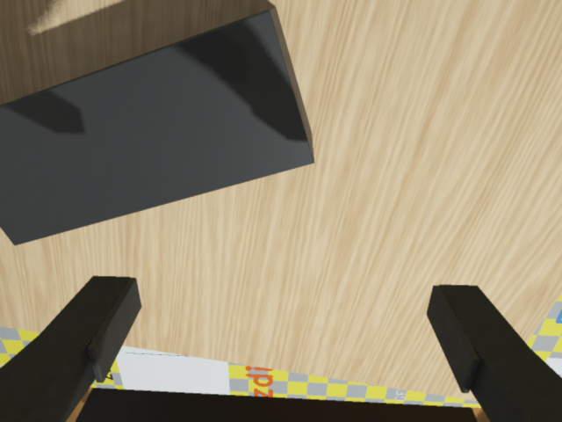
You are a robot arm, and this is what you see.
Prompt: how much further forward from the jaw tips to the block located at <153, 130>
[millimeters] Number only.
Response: 65

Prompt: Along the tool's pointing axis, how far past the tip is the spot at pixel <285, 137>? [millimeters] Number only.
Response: 65

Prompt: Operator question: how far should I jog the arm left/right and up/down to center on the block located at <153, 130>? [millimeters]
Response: left: 51 and up: 25

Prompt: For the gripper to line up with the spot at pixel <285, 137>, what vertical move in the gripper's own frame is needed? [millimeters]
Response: up: 23

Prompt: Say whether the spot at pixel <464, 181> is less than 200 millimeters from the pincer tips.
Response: Yes

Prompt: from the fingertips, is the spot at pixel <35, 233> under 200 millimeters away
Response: Yes

